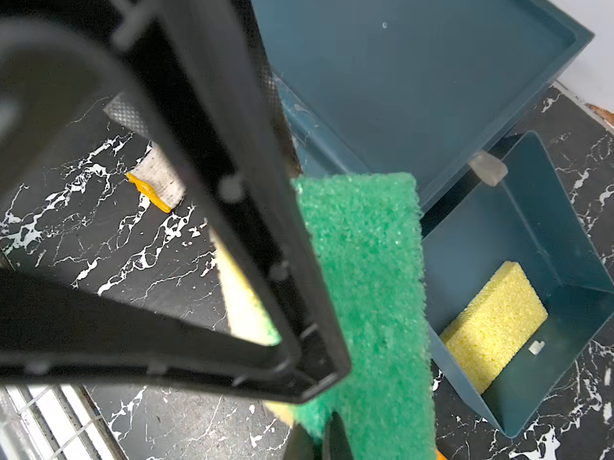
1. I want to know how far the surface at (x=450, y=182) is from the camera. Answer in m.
Close to 0.191 metres.
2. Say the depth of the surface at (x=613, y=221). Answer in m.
Somewhere near 0.397 metres.
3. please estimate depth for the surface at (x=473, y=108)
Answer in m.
Around 0.201 metres.
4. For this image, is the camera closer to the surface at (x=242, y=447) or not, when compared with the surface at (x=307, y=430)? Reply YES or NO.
NO
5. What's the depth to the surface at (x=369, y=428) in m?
It's 0.094 metres away.
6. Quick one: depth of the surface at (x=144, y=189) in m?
That's 0.448 metres.
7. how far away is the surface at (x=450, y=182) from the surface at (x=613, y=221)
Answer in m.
Looks like 0.369 metres.
